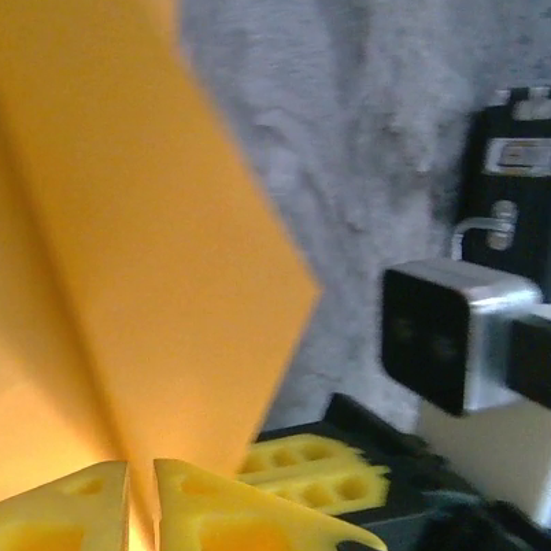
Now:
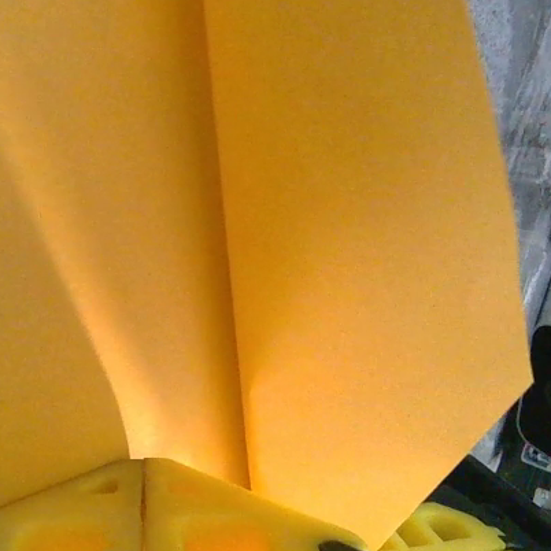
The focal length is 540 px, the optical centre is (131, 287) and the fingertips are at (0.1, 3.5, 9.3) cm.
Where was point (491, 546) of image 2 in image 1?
[348, 460]
